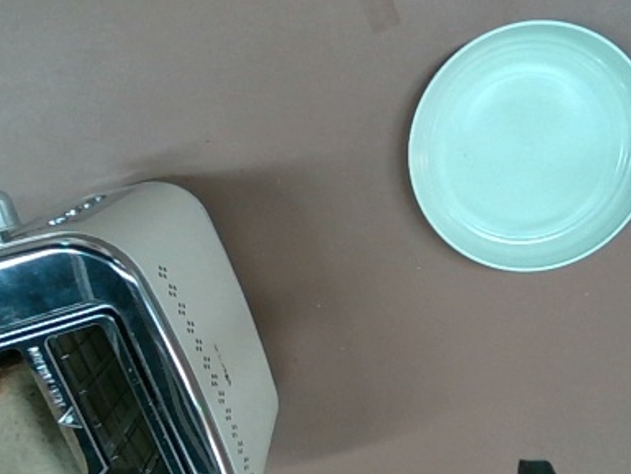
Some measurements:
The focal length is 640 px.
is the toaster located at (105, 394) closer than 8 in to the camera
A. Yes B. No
B
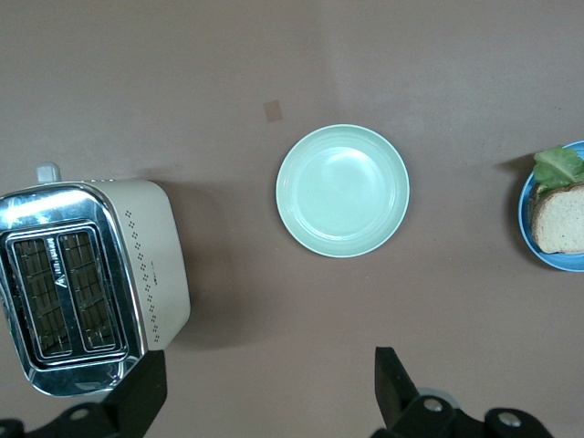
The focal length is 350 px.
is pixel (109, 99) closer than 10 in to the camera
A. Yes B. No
B
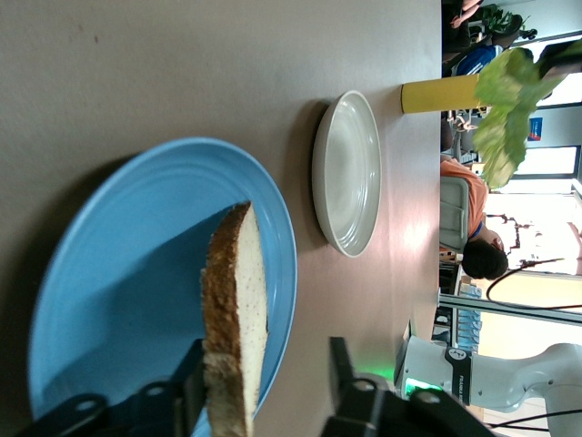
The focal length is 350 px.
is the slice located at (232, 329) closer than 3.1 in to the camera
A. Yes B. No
B
